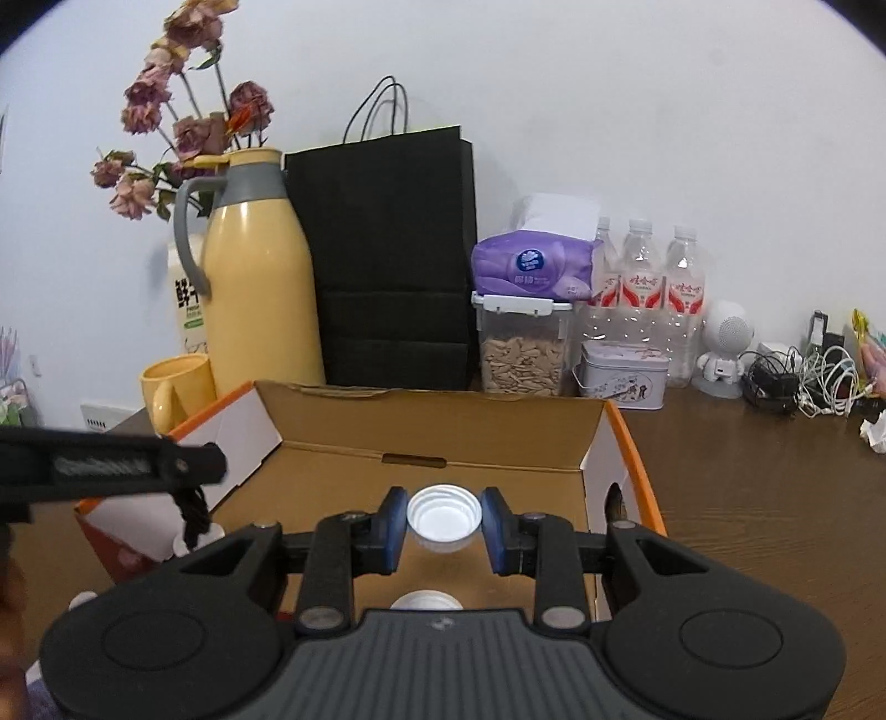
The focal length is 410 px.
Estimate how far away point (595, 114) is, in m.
0.443
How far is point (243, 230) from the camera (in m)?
0.367
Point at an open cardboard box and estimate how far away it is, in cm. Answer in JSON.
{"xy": [432, 438], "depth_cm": 35.9}
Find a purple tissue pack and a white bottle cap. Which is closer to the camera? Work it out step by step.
Purple tissue pack: at (535, 266), depth: about 41.9 cm
White bottle cap: at (443, 518), depth: about 13.5 cm
Depths: 13.5 < 41.9
Closer: white bottle cap
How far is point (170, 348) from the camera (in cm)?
75.7
